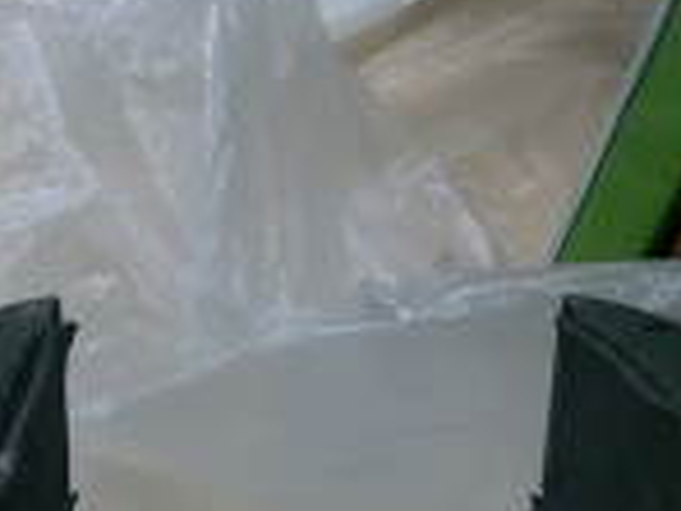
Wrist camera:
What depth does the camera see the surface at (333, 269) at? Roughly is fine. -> approximately 16 cm
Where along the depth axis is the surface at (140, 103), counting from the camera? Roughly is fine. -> approximately 15 cm
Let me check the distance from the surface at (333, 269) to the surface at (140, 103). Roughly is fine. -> approximately 4 cm
